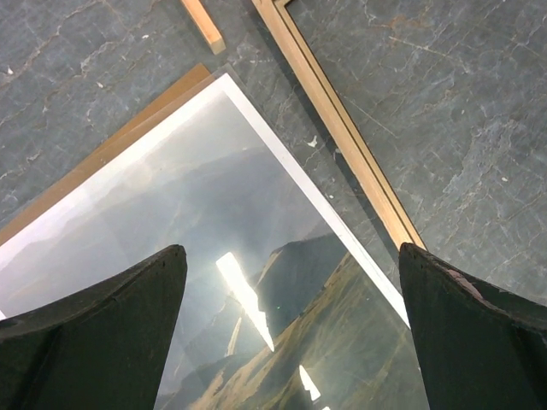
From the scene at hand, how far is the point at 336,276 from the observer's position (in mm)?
332

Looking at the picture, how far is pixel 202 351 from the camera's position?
0.334 m

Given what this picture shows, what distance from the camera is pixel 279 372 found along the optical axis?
33.2cm

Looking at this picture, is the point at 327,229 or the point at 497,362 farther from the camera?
the point at 327,229

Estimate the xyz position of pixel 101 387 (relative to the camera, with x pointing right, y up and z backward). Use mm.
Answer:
(-39, -42, -86)

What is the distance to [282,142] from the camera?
336mm

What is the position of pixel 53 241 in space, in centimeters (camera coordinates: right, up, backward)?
(-19.5, -3.2, -33.7)

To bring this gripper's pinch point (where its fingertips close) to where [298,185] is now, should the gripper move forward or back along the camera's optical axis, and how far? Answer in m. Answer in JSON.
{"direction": "forward", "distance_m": 0.185}

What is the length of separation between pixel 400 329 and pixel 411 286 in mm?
228

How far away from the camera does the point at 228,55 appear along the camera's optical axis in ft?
1.105

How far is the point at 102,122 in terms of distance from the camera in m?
0.338

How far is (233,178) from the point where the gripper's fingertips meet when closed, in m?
0.195

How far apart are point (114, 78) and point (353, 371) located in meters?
0.342

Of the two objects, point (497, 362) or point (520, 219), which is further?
point (520, 219)

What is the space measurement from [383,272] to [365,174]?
92 mm

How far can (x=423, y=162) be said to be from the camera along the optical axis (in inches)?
13.15

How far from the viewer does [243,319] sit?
33.3 centimetres

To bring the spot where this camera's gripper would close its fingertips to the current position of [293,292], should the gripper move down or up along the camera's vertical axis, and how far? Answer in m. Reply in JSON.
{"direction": "down", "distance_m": 0.060}

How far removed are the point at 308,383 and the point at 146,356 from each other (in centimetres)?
26.0

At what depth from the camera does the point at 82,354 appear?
0.079 meters

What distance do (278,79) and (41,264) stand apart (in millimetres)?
268

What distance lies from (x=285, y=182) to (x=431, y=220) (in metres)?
0.139

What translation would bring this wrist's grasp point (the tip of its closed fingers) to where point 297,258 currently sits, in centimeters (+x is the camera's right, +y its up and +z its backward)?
(1.5, -2.9, -18.4)

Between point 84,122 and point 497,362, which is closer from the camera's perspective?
point 497,362

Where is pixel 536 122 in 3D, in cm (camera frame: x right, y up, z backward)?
(24.9, 7.8, -33.3)
